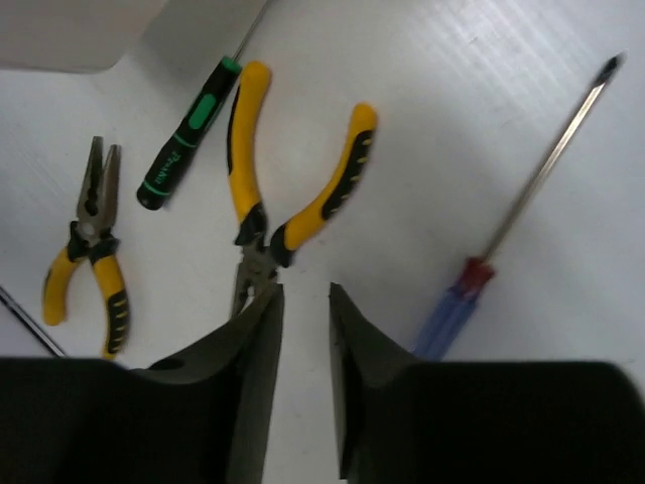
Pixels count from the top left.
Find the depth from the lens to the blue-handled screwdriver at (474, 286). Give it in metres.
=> 0.192m from the camera.
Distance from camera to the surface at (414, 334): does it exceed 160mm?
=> Yes
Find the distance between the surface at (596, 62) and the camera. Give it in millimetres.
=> Depth: 156mm.
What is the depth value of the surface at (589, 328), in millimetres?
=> About 191mm from the camera.
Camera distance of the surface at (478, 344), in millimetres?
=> 212mm from the camera.
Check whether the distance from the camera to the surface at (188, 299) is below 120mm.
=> No
